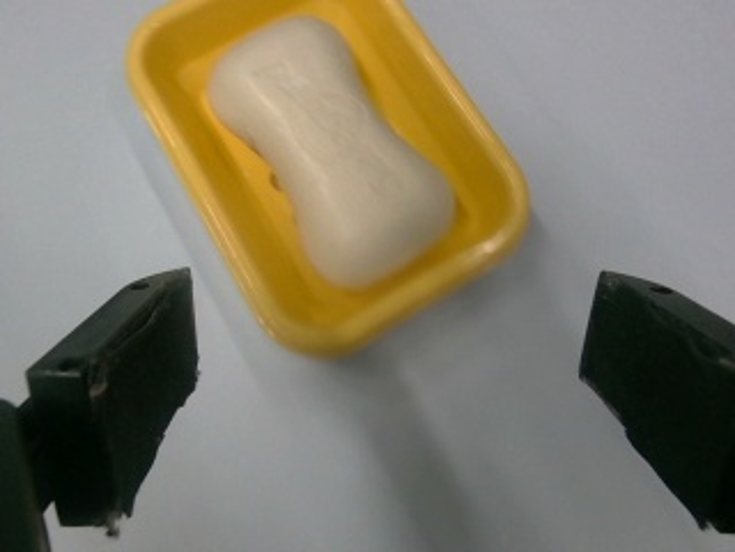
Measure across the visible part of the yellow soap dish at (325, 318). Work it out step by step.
Real size ≈ 9.0 cm
Edges: (201, 211), (448, 69)
Apparent size = √((448 − 201)² + (211 − 69)²) = 285 px
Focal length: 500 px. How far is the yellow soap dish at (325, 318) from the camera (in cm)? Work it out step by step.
Distance = focal length × real size ÷ apparent size = 500 × 9.0 ÷ 285 = 15.8 cm
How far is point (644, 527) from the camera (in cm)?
16.8
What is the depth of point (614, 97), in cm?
19.8
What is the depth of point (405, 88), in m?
0.175
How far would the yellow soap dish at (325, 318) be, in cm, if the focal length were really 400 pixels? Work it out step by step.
Distance = focal length × real size ÷ apparent size = 400 × 9.0 ÷ 285 = 12.6 cm
